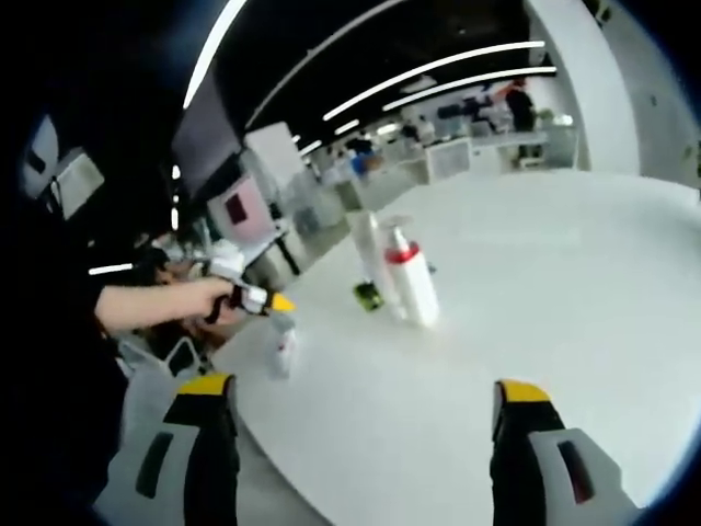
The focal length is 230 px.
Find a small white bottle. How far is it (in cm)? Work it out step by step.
Position in the image: (408, 265)
Endpoints: (393, 283), (428, 270)
Size in pixels = √((428 - 393)² + (283 - 270)²) = 37 px
True size ≈ 5.0 cm
Depth = focal length · true size / size in pixels = 230 · 5.0 / 37 = 31.1 cm
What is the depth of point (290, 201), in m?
4.097
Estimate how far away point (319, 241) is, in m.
3.747
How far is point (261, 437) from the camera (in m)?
0.255
